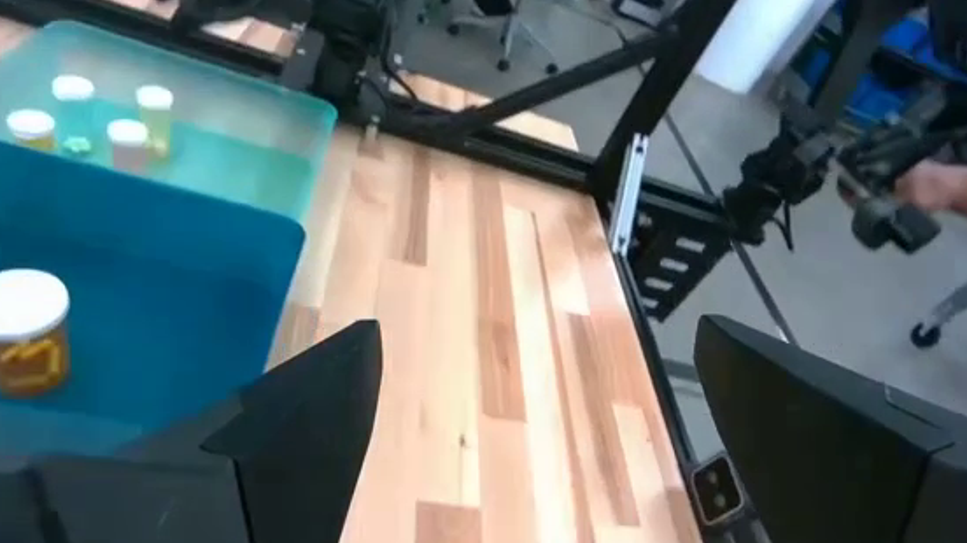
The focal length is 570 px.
1. Exercise: find the lateral displacement from the fingertips to the white cap seen at (16, 302). Report lengths in inches.
10.4 inches to the left
2. How much more forward travel do the fingers need to be level with the white cap seen at (16, 302)? Report lengths in inches.
7.0 inches
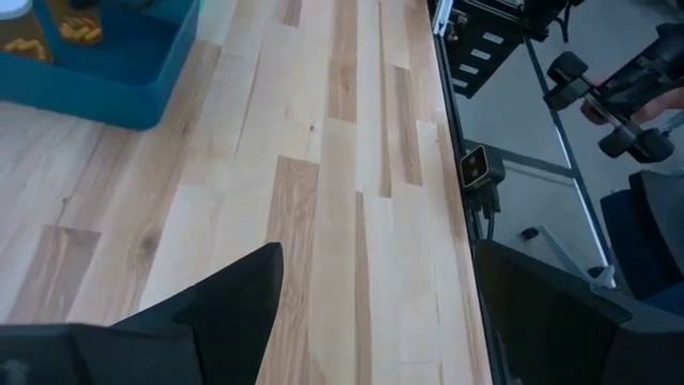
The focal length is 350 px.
3. Exercise: find the lateral displacement from the fingertips to the yellowish bottle seen at (75, 25). Report lengths in inches.
11.3 inches to the left
4. How much more forward travel do the fingers need to be level with the yellowish bottle seen at (75, 25)? Report lengths in inches.
11.4 inches
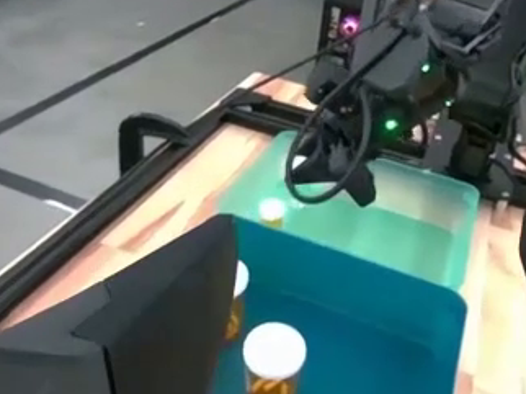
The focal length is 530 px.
5. Exercise: find the lateral displacement from the fingertips to the white cap seen at (275, 344). Report lengths in inches.
2.0 inches to the left
6. How much more forward travel do the fingers need to be level with the white cap seen at (275, 344)? Report lengths in inches.
9.0 inches
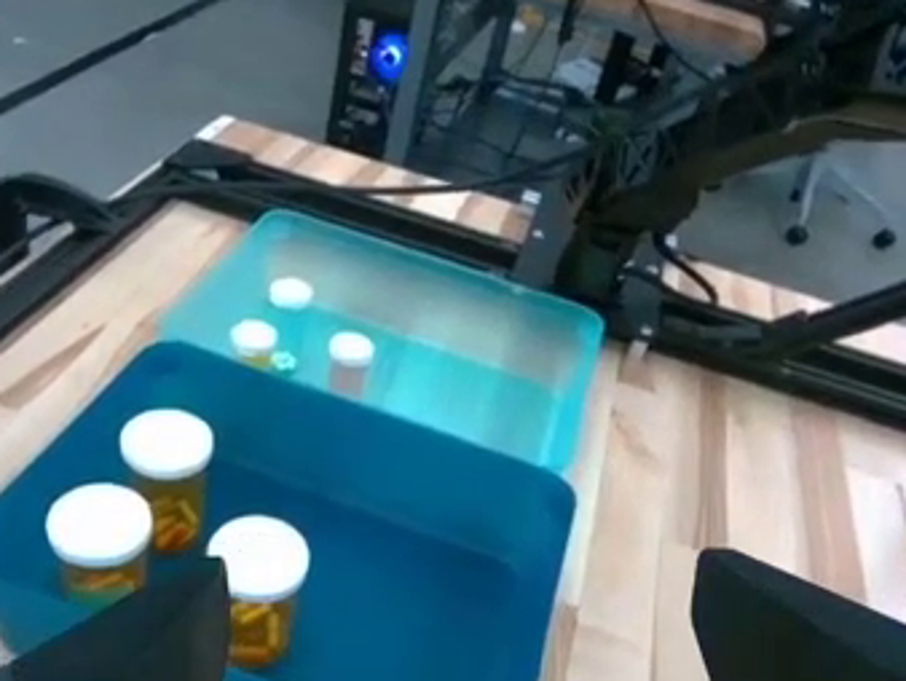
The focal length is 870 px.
7. Exercise: find the lateral displacement from the fingertips to the white cap seen at (97, 524). Report lengths in inches.
5.4 inches to the left
8. How much more forward travel do the fingers need to be level with the white cap seen at (97, 524)? Report lengths in inches.
10.1 inches
